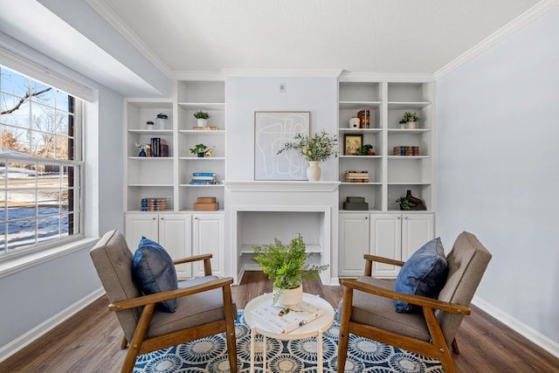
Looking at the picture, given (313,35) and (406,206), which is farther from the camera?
(406,206)

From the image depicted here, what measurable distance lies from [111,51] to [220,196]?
2110 millimetres

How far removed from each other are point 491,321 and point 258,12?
11.2ft

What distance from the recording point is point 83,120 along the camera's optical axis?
117 inches

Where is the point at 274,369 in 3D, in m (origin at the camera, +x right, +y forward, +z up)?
(-0.03, 1.83, -1.22)

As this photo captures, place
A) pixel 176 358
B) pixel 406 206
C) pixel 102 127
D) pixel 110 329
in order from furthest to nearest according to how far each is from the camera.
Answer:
pixel 406 206, pixel 102 127, pixel 110 329, pixel 176 358

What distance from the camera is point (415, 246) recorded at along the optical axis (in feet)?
11.6

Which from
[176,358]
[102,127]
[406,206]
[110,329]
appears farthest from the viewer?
[406,206]

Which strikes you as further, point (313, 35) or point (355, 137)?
point (355, 137)

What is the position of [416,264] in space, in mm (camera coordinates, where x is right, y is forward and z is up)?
(881, 1760, -501)

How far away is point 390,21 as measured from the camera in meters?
2.39

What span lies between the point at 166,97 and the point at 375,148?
291cm

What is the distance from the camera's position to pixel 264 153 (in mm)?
3475

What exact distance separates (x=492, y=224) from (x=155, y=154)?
3906mm

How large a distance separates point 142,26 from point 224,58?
2.90 ft

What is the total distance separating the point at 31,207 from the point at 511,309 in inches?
169

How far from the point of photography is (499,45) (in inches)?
102

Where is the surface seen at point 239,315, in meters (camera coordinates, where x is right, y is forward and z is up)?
(-0.37, 2.57, -1.22)

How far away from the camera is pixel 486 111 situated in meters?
2.72

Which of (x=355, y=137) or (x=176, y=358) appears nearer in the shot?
(x=176, y=358)

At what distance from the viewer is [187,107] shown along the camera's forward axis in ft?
12.3

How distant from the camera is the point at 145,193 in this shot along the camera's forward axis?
3.88 meters

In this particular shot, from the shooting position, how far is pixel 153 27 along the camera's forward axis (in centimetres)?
250
